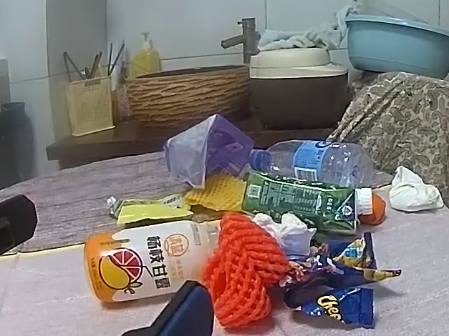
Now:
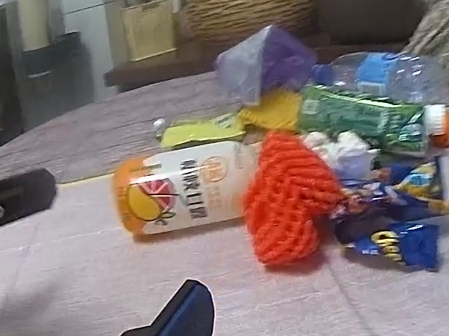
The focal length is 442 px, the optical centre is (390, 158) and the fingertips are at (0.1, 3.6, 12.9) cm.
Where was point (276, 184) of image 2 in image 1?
[235, 257]
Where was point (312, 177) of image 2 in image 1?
[264, 251]
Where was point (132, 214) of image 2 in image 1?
[103, 283]
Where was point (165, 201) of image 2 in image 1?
[134, 272]
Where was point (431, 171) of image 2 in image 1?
[363, 245]
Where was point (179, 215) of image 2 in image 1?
[145, 285]
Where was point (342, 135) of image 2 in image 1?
[284, 216]
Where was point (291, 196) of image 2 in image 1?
[247, 267]
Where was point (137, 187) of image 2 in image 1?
[108, 259]
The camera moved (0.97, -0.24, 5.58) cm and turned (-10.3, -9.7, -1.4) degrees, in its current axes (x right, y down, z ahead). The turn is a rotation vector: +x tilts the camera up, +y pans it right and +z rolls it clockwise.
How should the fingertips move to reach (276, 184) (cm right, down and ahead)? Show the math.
In image 1: (235, 257)
Lens distortion: too large to triangulate
Estimated depth ≈ 26.6 cm
Right of the camera ≈ -7.1 cm
Down from the camera ≈ 1.7 cm
Offset = (right, down, depth) - fingertips = (-7.1, 1.7, 26.6) - (0.1, 3.6, 12.9) = (-7.2, -1.9, 13.7) cm
Would the fingertips close on that exact spot? no
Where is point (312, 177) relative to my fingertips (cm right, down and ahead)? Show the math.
In image 1: (264, 251)
Lens distortion: too large to triangulate
Estimated depth ≈ 27.2 cm
Right of the camera = (x - centre x) * depth / focal length = (312 - 390) * 27.2 / 442 = -4.8 cm
Down from the camera = (y - centre y) * depth / focal length = (177 - 158) * 27.2 / 442 = 1.2 cm
Offset = (right, down, depth) - fingertips = (-4.8, 1.2, 27.2) - (0.1, 3.6, 12.9) = (-4.9, -2.4, 14.3) cm
Would the fingertips close on that exact spot? no
